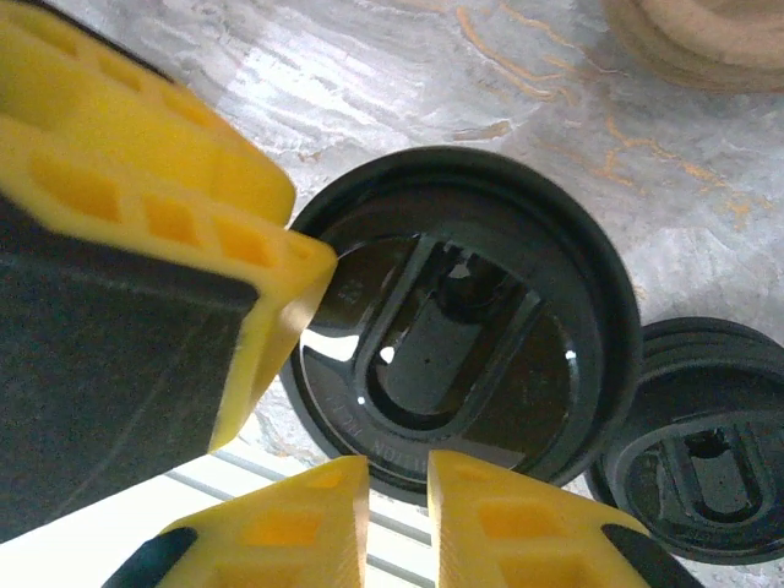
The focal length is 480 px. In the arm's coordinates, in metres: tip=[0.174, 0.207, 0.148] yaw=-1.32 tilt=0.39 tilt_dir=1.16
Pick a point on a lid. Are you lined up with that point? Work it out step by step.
Lid: at (466, 331)
Spot straight below the gripper: (416, 444)
Error right in the picture ~ 0.010 m
Error up in the picture ~ 0.027 m
Picture right, in the arm's axes = (cos(yaw), sin(yaw)) = (cos(-1.32), sin(-1.32)) = (0.248, -0.969)
Picture up, in the arm's axes = (-sin(yaw), cos(yaw)) = (0.969, 0.248)
Move = error right * picture right + error up * picture up = 0.010 * (0.248, -0.969) + 0.027 * (0.969, 0.248) = (0.029, -0.003) m
New position = tip + move = (0.174, 0.207) + (0.029, -0.003) = (0.203, 0.204) m
Distance to move = sqrt(0.029**2 + (-0.003)**2) = 0.029 m
Lined up (within 0.02 m)? 0.029 >= 0.02, so no
